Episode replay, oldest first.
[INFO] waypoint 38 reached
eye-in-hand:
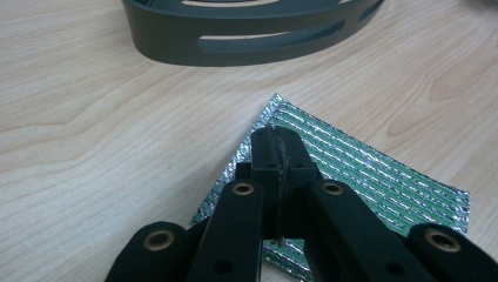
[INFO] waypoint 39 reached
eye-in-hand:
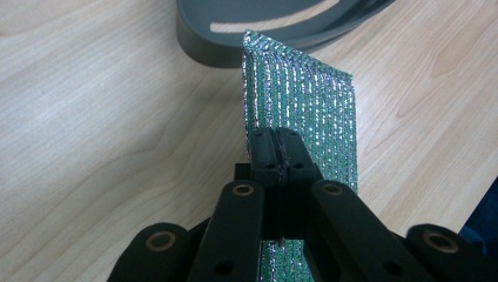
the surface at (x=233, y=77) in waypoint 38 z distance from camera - 18 cm
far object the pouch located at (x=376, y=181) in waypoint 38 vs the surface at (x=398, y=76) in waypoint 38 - the surface at (x=398, y=76) in waypoint 38
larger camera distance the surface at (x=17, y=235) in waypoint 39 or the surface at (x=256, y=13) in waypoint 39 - the surface at (x=256, y=13) in waypoint 39
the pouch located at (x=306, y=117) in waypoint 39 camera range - 14 cm
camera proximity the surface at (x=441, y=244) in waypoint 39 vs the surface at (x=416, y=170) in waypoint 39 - the surface at (x=441, y=244) in waypoint 39
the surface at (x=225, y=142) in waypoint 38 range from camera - 16 cm
